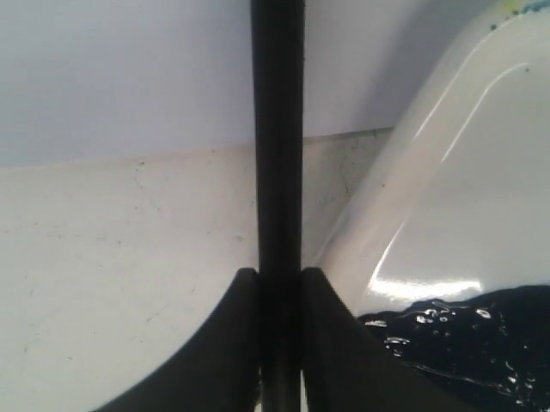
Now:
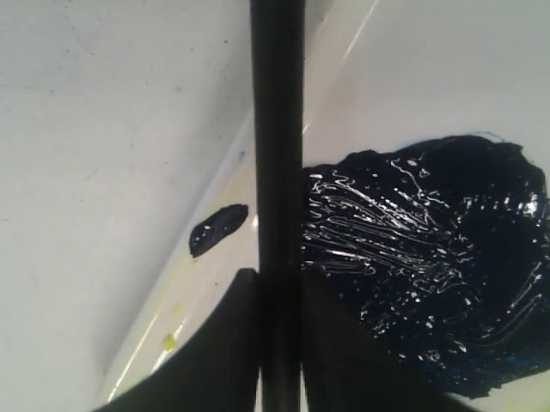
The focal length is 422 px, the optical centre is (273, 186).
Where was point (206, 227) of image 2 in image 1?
hidden
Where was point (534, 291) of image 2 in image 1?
out of view
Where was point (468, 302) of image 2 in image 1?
out of view
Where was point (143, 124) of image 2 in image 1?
[203, 270]
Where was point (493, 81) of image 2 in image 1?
out of view
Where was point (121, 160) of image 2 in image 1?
[181, 304]
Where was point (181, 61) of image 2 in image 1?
[242, 214]
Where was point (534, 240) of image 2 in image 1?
out of view
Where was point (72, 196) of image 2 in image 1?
[132, 338]
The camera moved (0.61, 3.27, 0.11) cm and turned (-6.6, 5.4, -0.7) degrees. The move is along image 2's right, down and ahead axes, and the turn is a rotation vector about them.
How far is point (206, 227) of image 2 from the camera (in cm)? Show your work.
Same point in image 1: hidden, so can't triangulate
Depth ≈ 14.8 cm
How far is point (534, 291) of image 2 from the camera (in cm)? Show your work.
Same point in image 1: out of view, so can't triangulate
Depth ≈ 16.4 cm
